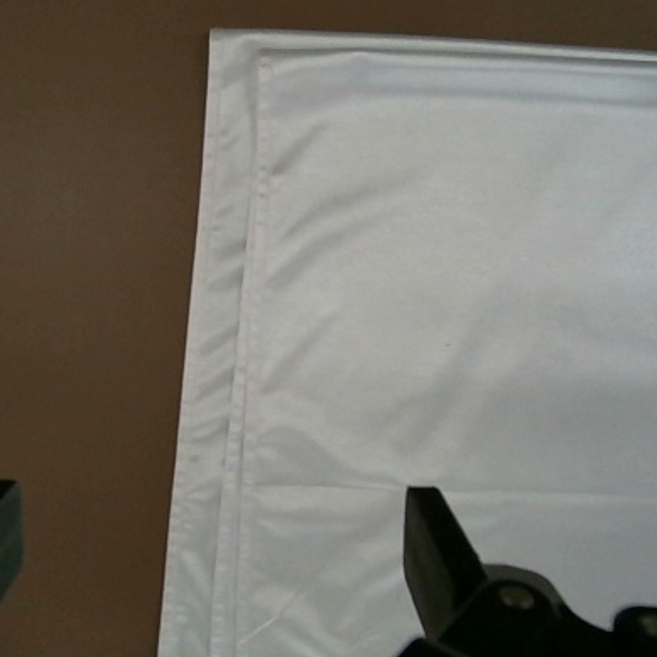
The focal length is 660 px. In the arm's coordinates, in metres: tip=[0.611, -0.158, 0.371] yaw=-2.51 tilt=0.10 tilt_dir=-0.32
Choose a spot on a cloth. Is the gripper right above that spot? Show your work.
Cloth: pixel (492, 271)
Spot straight below the gripper: (270, 341)
Error right in the image ~ 0.180 m
Error up in the image ~ 0.054 m
Image right, in the arm's axes = (cos(yaw), sin(yaw)) = (cos(-2.51), sin(-2.51)) = (-0.807, -0.590)
Image up, in the arm's axes = (-sin(yaw), cos(yaw)) = (0.590, -0.807)
Move = error right * image right + error up * image up = 0.180 * (-0.807, -0.590) + 0.054 * (0.590, -0.807) = (-0.113, -0.150) m
Goal = tip + move = (0.611, -0.158) + (-0.113, -0.150) = (0.498, -0.308) m
Length of the move = sqrt((-0.113)**2 + (-0.150)**2) = 0.188 m
Lined up (within 0.02 m)? 0.188 >= 0.02, so no
